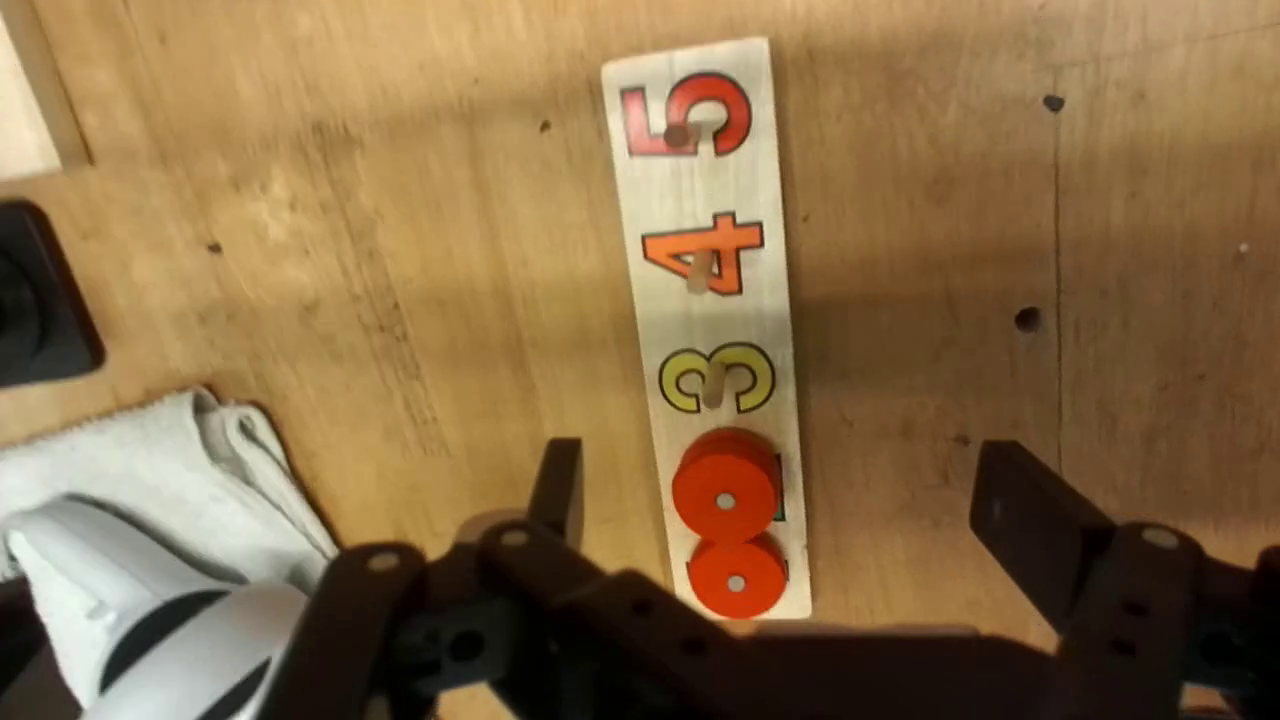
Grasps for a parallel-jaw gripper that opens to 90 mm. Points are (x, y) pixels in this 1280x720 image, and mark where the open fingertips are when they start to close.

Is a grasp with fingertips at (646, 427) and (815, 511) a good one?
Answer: Yes

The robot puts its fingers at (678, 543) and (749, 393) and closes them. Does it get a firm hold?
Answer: Yes

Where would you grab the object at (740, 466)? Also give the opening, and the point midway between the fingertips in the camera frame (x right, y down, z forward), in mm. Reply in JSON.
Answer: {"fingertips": [[647, 466], [808, 487]], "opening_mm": 58, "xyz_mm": [30, 41, 267]}

